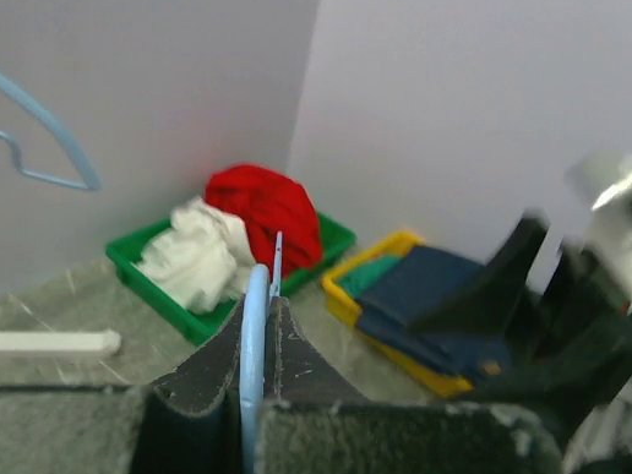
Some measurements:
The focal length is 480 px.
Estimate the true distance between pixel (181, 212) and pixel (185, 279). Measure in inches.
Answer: 4.3 inches
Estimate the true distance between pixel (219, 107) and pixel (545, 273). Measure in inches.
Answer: 24.1 inches
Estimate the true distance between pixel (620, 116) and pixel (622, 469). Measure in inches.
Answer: 17.2 inches
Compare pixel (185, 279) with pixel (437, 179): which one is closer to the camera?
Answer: pixel (185, 279)
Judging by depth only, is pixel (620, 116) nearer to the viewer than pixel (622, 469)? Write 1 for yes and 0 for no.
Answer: 0
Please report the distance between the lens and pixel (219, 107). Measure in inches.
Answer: 32.9 inches
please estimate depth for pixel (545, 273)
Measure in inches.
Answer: 31.2 inches
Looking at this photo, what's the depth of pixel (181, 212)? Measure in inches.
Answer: 28.6 inches
